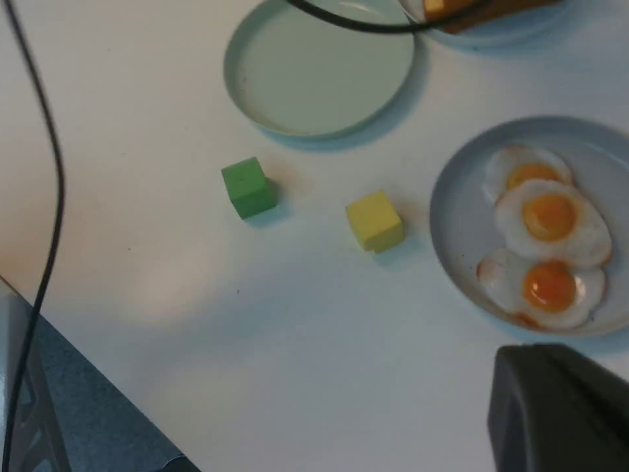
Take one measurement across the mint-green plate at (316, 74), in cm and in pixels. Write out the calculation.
True size ≈ 17.7 cm
Edges: (227, 51), (393, 97)
Size in pixels = √((393 − 227)² + (97 − 51)²) = 172 px
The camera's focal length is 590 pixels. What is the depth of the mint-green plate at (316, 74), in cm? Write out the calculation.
Depth = focal length × true size ÷ size in pixels = 590 × 17.7 ÷ 172 = 60.7 cm
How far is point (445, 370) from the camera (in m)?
0.450
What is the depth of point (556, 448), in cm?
8.2
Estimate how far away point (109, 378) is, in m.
0.496
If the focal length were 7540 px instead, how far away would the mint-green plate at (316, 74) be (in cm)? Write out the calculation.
Depth = focal length × true size ÷ size in pixels = 7540 × 17.7 ÷ 172 = 775.9 cm
